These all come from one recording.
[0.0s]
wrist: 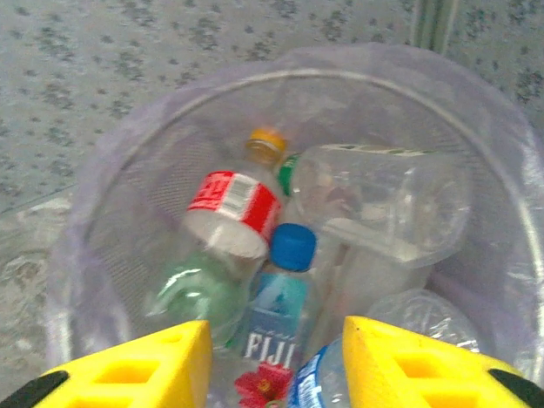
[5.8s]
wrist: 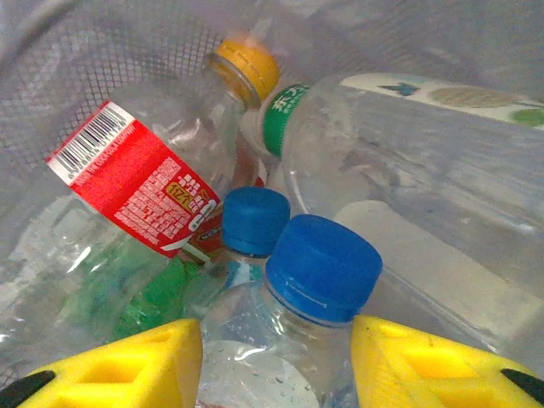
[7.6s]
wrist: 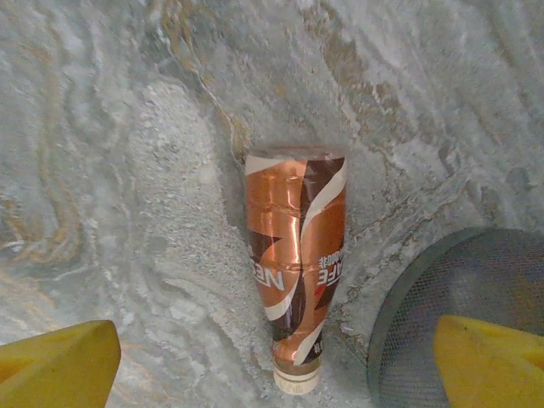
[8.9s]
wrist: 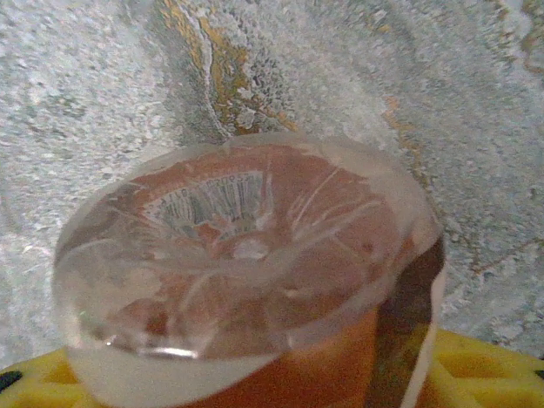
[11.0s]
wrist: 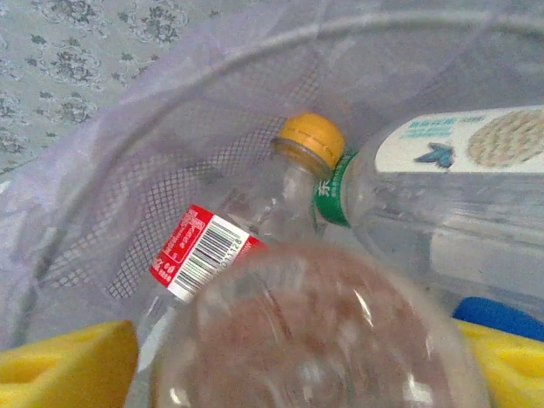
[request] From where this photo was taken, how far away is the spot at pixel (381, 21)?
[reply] 11.2 centimeters
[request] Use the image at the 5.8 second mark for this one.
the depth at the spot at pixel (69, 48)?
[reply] 12.9 centimeters
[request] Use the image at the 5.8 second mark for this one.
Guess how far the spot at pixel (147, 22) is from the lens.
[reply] 13.5 centimeters
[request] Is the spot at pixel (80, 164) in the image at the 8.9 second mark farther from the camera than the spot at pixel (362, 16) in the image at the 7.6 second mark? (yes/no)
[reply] no
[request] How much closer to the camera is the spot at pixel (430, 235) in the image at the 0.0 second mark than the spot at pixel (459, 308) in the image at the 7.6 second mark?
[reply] 4.7 centimeters
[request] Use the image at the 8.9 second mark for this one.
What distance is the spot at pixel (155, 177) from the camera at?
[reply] 9.6 centimeters
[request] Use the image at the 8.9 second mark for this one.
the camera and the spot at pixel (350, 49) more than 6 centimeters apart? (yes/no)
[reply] yes
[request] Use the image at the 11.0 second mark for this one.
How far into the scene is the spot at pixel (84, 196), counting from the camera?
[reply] 11.3 centimeters
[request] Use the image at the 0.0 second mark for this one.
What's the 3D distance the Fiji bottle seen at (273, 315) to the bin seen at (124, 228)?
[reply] 11.5 centimeters
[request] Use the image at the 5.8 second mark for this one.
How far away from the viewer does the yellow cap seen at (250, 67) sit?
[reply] 14.3 centimeters
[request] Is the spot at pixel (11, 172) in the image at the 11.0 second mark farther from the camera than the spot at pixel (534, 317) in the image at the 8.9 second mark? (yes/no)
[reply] yes
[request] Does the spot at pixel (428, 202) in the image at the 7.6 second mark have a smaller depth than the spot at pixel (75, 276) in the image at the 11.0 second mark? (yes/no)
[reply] no
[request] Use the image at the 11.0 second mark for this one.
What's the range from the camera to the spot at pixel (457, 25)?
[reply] 10.7 centimeters
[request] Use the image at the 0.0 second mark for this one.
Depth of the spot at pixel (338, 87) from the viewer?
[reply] 22.0 centimeters
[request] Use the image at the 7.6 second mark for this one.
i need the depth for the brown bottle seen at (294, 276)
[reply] 18.7 centimeters
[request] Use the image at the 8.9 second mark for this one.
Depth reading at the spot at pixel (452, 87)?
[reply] 10.2 centimeters
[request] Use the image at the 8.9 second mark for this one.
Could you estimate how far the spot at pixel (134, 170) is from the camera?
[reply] 9.8 centimeters
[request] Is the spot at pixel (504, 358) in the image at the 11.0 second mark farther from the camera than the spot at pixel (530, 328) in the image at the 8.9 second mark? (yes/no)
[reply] no
